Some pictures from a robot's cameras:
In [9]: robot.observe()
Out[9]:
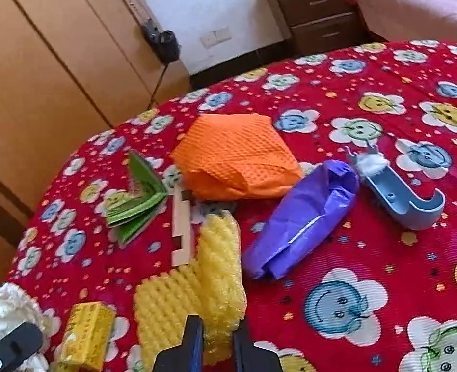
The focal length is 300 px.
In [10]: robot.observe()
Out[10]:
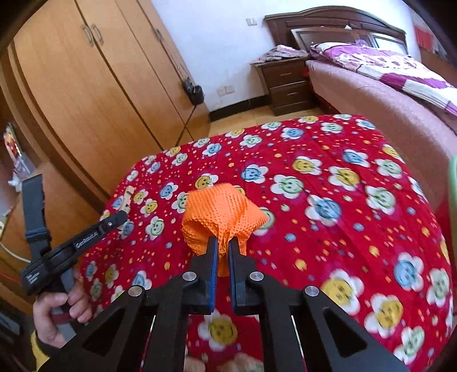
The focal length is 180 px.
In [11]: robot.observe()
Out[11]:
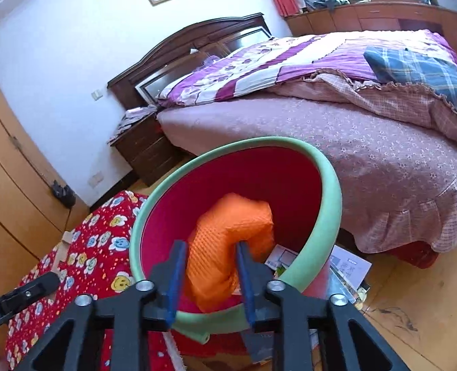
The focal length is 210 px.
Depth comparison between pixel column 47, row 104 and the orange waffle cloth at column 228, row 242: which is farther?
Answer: pixel column 47, row 104
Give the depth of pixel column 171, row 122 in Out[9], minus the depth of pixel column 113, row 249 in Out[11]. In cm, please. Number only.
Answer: 7.0
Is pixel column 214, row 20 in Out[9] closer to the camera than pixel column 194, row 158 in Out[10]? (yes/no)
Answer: No
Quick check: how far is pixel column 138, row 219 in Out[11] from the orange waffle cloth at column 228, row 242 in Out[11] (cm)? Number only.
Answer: 17.8
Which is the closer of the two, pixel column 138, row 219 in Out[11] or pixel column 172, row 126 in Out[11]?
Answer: pixel column 138, row 219 in Out[11]
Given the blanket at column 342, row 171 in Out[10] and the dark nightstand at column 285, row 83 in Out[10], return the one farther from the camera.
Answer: dark nightstand
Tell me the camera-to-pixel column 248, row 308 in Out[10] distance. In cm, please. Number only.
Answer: 6.2
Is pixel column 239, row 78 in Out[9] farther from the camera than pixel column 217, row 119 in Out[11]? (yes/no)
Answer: No
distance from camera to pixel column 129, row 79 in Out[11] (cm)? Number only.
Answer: 160.9
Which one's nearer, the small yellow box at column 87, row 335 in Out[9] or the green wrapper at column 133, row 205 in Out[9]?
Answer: small yellow box
